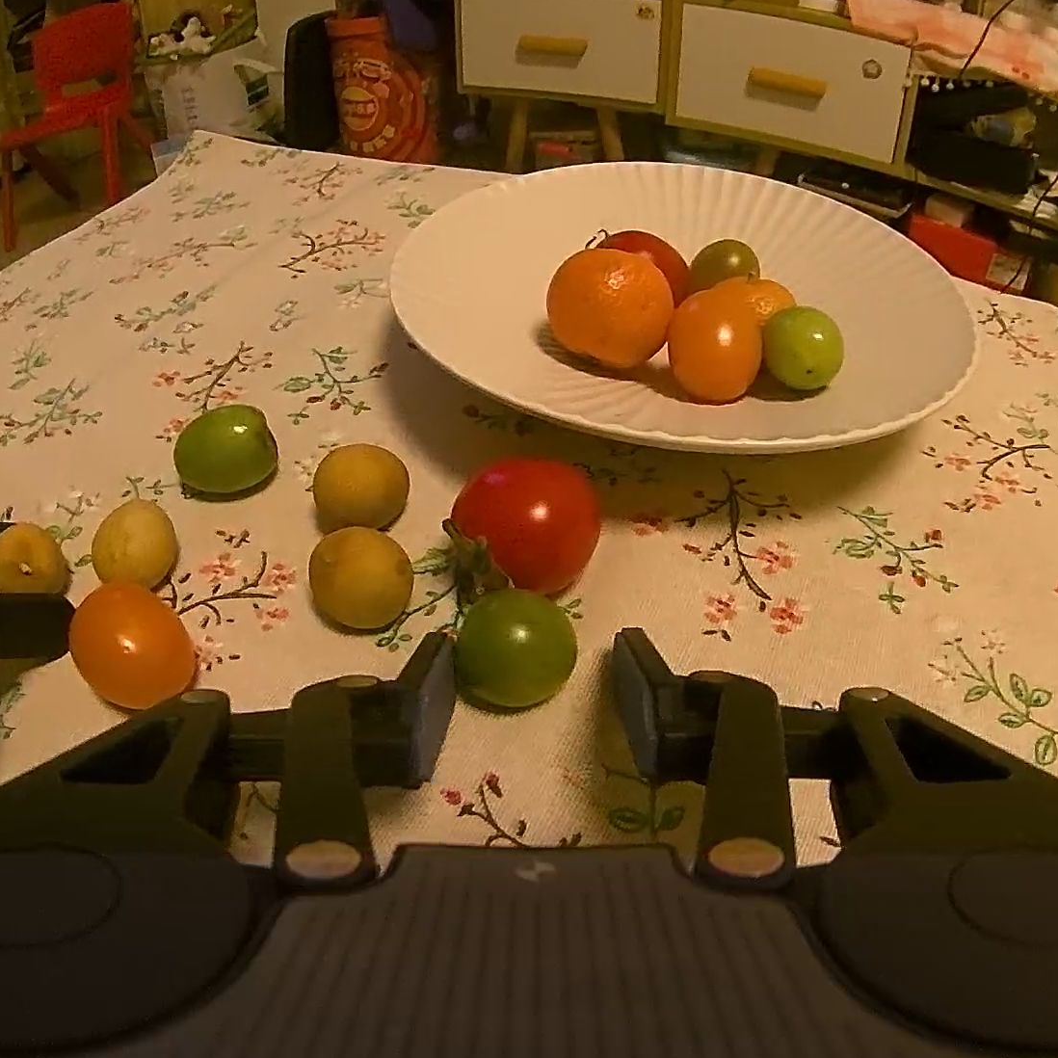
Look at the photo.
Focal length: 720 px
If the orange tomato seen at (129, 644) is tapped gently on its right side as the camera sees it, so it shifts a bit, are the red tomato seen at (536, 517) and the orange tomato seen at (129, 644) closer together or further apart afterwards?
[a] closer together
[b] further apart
b
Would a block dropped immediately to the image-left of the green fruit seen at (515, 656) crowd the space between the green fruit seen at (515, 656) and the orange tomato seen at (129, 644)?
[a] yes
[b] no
a
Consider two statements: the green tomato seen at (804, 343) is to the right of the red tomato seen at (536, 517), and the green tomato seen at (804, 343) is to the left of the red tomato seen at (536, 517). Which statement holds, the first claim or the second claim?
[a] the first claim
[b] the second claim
a
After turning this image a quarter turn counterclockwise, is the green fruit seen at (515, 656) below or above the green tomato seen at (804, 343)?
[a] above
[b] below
b
